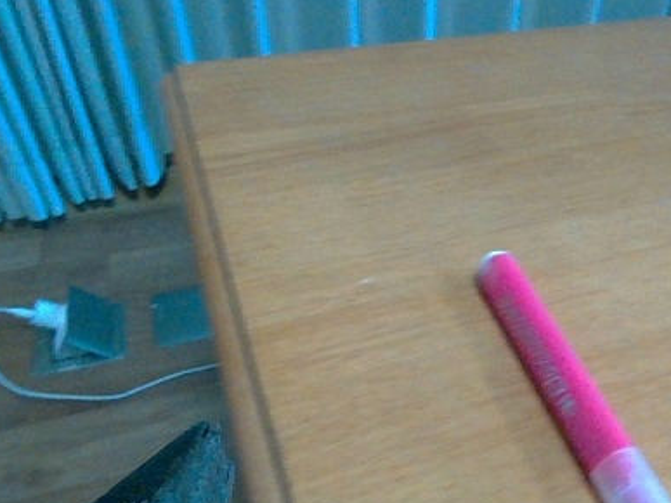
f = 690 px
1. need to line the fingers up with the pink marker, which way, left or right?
right
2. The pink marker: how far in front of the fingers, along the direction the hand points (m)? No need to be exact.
approx. 0.09 m
